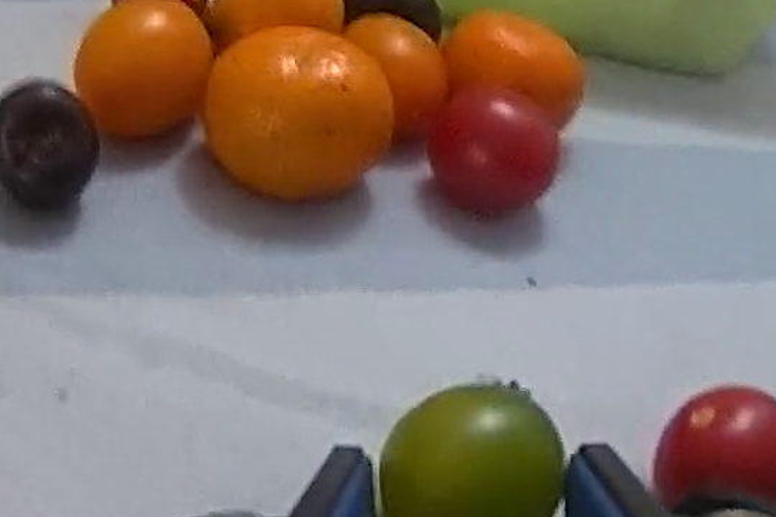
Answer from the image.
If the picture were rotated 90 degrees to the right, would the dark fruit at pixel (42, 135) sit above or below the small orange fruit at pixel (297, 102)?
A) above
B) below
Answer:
A)
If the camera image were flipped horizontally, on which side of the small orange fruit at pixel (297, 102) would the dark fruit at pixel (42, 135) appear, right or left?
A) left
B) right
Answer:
B)
